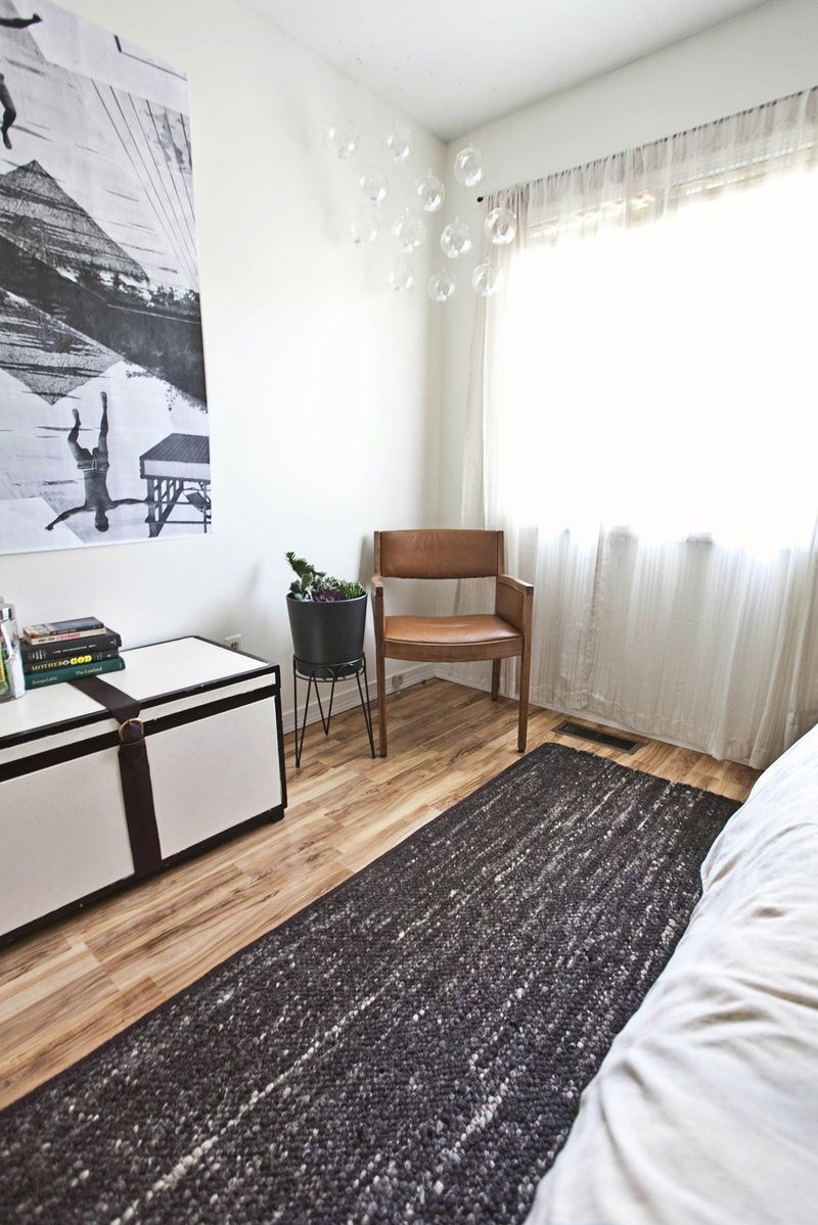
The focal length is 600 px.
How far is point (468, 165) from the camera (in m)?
2.064
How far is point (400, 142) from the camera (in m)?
2.127
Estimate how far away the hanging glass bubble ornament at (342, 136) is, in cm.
209.2
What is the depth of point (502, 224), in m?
2.223
